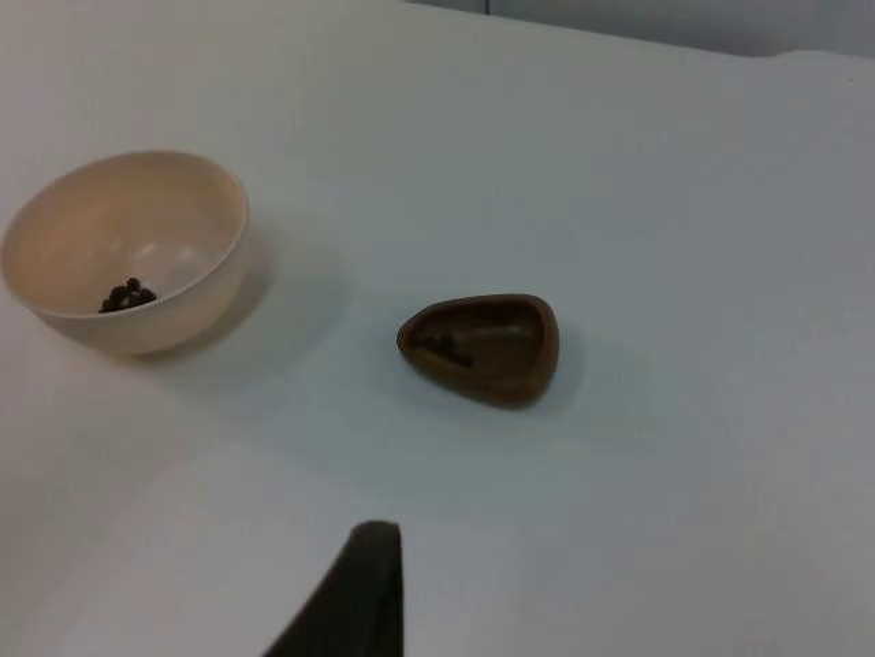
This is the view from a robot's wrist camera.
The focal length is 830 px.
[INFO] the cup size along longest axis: 92 mm.
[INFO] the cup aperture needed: 65 mm.
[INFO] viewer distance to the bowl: 560 mm.
